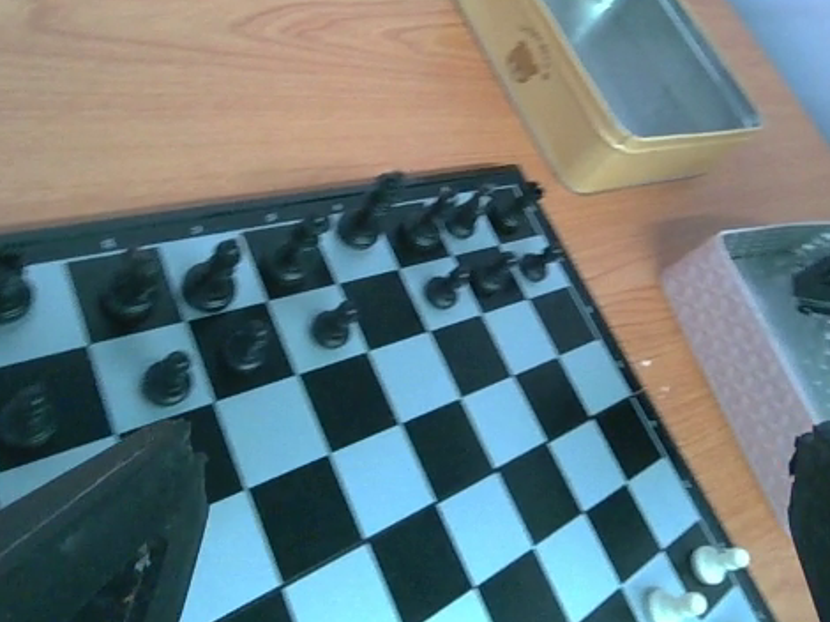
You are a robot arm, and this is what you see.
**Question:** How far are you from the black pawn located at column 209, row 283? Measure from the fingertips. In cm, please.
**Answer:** 18 centimetres

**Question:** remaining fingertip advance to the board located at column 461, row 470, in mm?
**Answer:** 134 millimetres

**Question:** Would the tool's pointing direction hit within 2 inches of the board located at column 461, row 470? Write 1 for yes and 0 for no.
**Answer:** 0

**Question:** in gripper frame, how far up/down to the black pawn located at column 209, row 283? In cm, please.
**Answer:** down 5 centimetres

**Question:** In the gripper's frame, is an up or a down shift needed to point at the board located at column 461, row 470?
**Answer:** down

